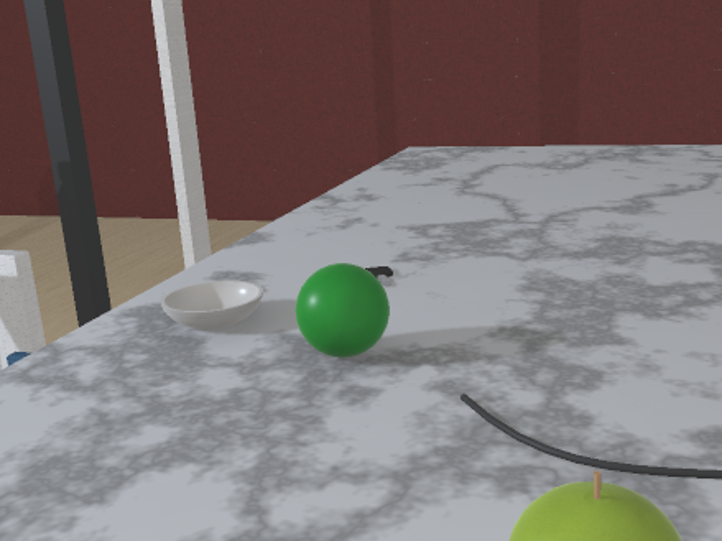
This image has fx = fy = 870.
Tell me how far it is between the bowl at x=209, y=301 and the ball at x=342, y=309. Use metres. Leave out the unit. 0.19
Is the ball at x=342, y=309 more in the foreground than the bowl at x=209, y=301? yes
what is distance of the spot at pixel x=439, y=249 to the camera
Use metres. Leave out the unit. 0.88
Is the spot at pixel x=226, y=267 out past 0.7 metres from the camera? yes
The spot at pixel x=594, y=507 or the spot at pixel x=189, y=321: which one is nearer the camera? spot at pixel x=594, y=507
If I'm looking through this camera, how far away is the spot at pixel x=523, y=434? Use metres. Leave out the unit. 0.48
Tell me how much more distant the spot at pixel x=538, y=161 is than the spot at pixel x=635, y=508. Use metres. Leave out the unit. 1.03
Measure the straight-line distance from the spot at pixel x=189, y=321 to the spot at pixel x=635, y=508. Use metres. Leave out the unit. 0.44
